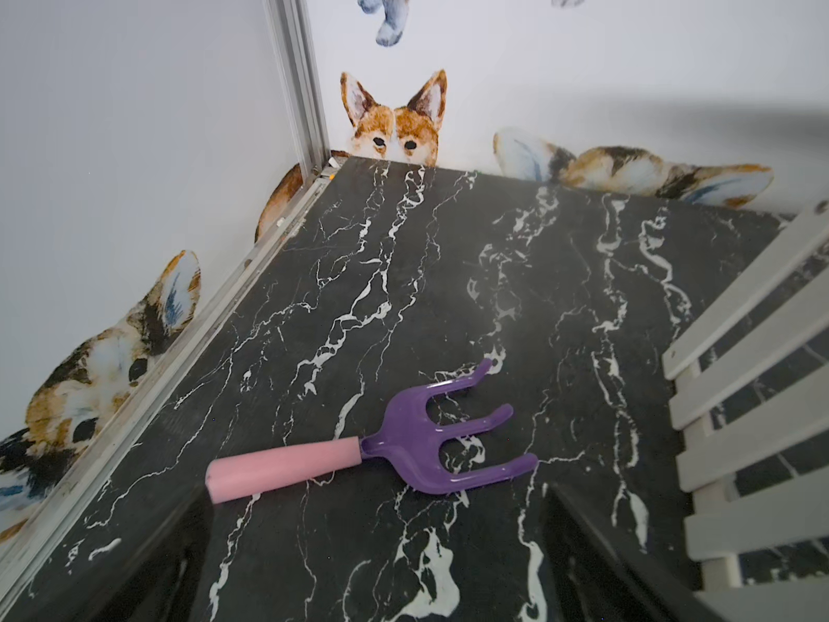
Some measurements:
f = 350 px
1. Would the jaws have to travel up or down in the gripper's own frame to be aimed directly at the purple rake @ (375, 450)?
down
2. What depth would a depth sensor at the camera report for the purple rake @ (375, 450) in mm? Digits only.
238
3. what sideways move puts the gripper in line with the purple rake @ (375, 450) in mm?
1 to the left
